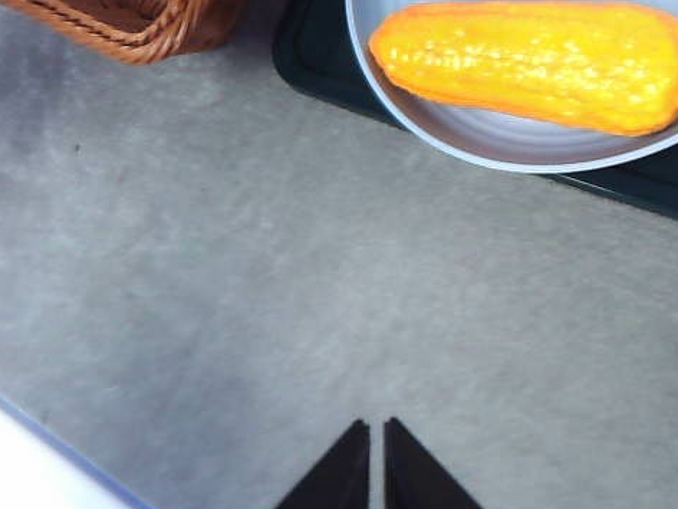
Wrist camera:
- What is the direct line distance between the corn at pixel (535, 65) and point (333, 118) in cm? A rough figure will do. Just the number.
= 11
- Find the distance between the plate at pixel (377, 26) and the camera. Measure in cm. A rough figure will do. Just the number.
= 31
- The plate at pixel (377, 26) to point (532, 107), how far in cm? A rough figure will do. Just the number.
= 9
- is the corn at pixel (535, 65) behind point (333, 118) depth-wise
Reply YES or NO.
= NO
- What distance is point (532, 107) from the camera at in cm? A rough figure will do. Just the number.
= 26
- What depth does the camera see point (546, 45) at in cm? A rough figure will do. Just the number.
= 25
- is point (662, 207) further away than 20 cm from cam
Reply YES or NO.
= YES
